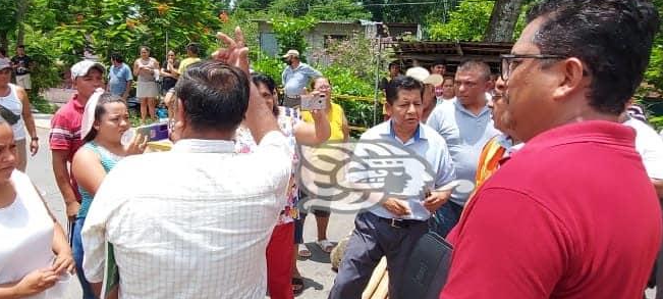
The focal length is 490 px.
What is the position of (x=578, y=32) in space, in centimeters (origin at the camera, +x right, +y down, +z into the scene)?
(51, -24, 107)

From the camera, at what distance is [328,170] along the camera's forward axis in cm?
509

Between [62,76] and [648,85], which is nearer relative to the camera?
[648,85]

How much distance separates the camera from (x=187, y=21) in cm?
1262

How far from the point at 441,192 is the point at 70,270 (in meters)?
2.12

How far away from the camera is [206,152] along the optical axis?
1573mm

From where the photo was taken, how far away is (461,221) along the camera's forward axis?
3.47 feet

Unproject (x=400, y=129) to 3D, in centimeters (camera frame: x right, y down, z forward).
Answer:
(44, -13, 325)

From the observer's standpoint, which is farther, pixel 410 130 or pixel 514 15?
pixel 514 15

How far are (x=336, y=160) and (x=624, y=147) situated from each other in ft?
13.1

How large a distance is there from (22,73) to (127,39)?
101 inches

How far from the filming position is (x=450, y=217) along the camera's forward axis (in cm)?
364

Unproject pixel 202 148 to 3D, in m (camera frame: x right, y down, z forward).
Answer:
(-0.42, 0.00, 1.57)

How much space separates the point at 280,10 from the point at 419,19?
45.8ft

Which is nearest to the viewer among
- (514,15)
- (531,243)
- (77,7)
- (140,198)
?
(531,243)

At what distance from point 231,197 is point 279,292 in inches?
69.7

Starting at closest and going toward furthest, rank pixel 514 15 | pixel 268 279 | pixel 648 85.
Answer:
1. pixel 268 279
2. pixel 648 85
3. pixel 514 15

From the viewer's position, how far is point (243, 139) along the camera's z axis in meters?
3.13

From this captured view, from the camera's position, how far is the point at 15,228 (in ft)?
5.94

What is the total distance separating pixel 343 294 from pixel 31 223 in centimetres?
174

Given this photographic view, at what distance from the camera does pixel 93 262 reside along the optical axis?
1628 mm

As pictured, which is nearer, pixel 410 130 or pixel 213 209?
pixel 213 209

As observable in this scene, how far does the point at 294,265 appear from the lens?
162 inches
